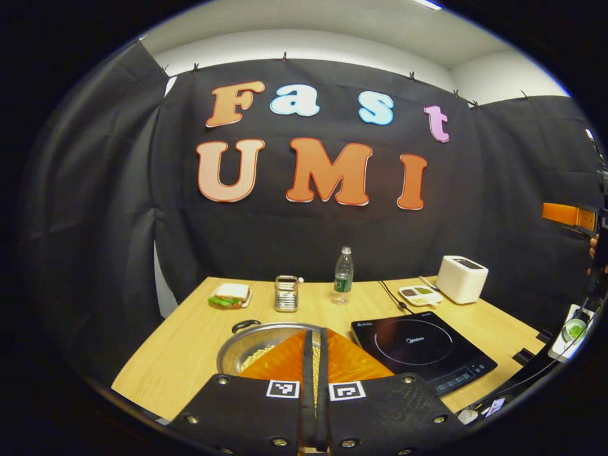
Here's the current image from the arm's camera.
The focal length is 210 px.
[request] Please tell me the depth of the wooden worktop located at (x=182, y=342) as seen from the camera. Measure in centimeters. Tell me briefly.
[reply] Maybe 36.9 cm.
[request] Give the depth of the black induction cooktop located at (x=423, y=348) relative to the camera. Measure in centimeters. Tell me briefly.
[reply] The depth is 32.1 cm.
[request] Could you tell me how far apart the wooden worktop located at (x=182, y=342) and the black induction cooktop located at (x=423, y=348) really are? Measure in centimeters. Tell me briefly.
[reply] Around 58.5 cm, point to point.
[request] Which is closer to the camera if you compare the surface at (x=422, y=335) and the surface at (x=363, y=136)? Tell me briefly.
[reply] the surface at (x=422, y=335)
[request] Could you figure out which of the surface at (x=249, y=98) and the surface at (x=467, y=254) is farther away? Tell me briefly.
[reply] The surface at (x=467, y=254) is deeper.
